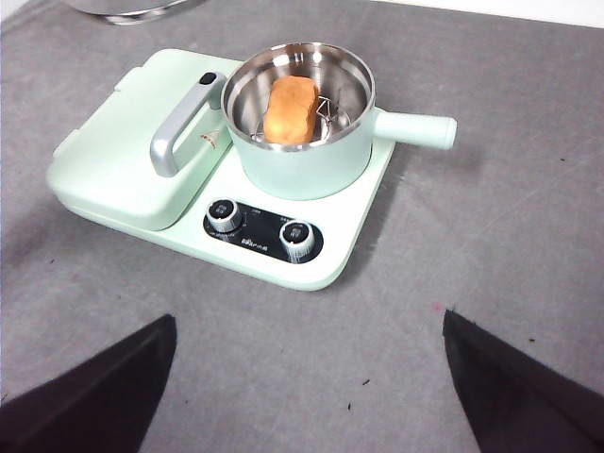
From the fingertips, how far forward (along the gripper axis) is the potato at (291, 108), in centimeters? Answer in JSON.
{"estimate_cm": 33.1}
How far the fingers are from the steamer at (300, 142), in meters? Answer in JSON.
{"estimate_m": 0.323}
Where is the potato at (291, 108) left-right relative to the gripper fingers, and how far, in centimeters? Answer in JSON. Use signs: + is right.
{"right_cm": -1.8}
